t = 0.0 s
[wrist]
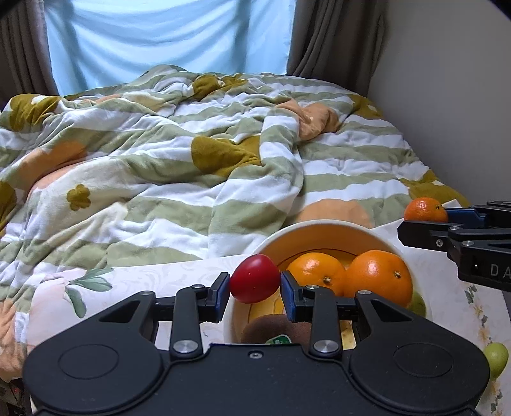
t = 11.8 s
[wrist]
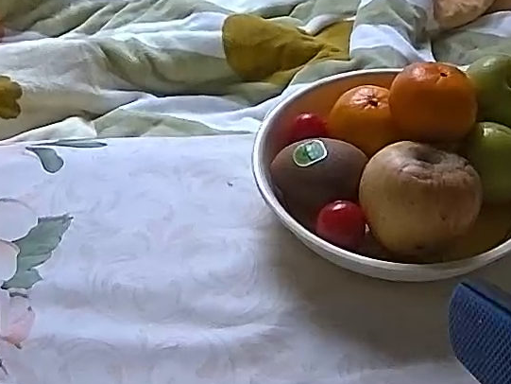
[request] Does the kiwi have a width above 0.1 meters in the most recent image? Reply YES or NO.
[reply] NO.
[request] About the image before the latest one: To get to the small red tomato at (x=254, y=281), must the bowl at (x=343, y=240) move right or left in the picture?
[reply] left
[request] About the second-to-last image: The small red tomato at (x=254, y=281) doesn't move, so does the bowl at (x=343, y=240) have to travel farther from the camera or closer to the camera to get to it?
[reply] closer
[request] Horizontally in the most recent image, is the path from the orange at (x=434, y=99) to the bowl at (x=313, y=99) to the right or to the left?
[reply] left
